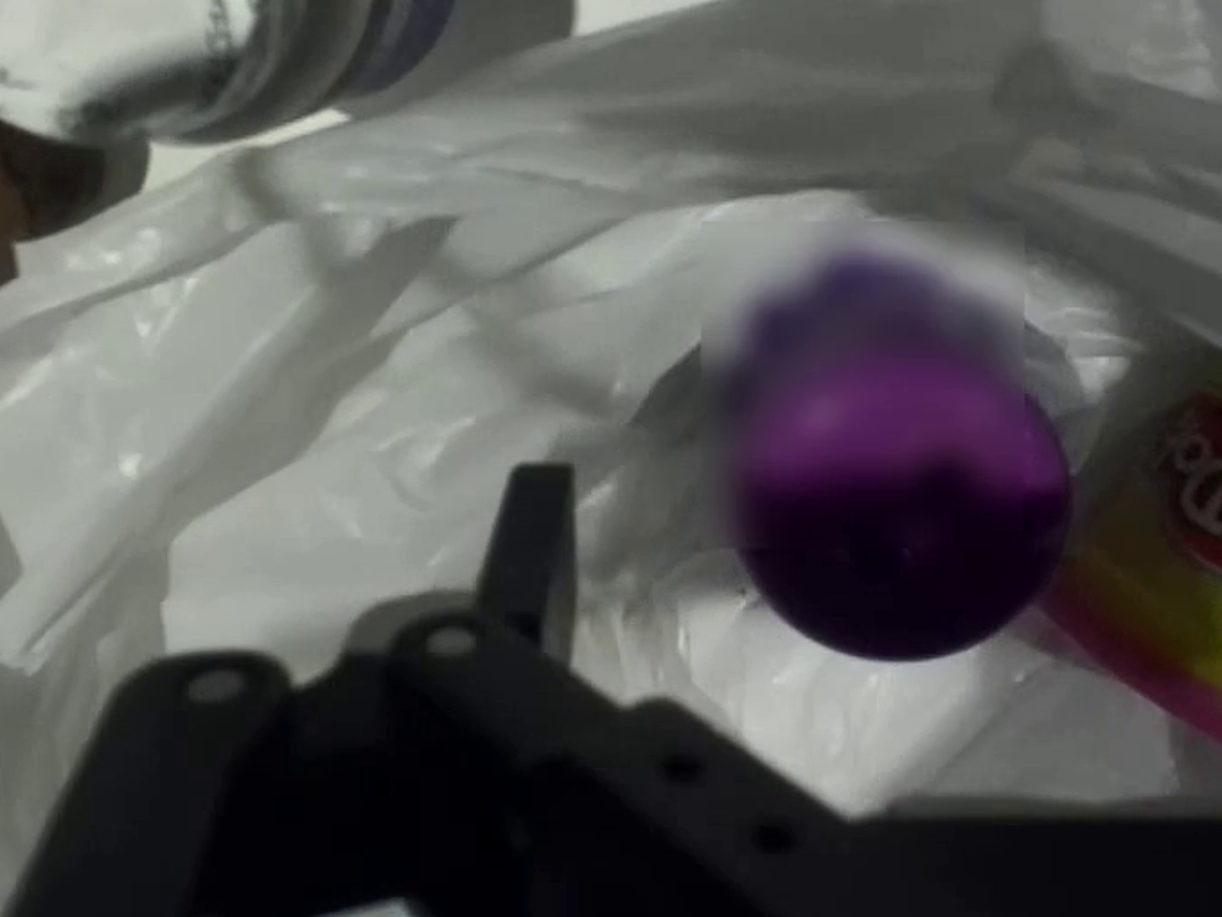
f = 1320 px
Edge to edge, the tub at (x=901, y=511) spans 1.7in.
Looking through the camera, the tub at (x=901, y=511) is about 6.7in away.
